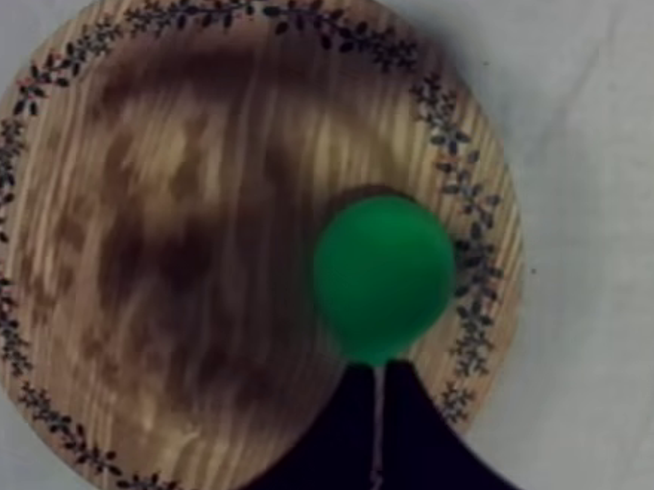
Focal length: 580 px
**Estimate the distance between the camera and the spot at <23, 46>. Report lengths in meters. Tell me briefly.**
Somewhere near 0.279 metres.

**How much distance separates the camera from the spot at <645, 257> in meters? Tell me briefly.**
0.277 metres or so.

**Is it the case that the spot at <339, 309> lies farther from the camera than the spot at <225, 131>?**
No

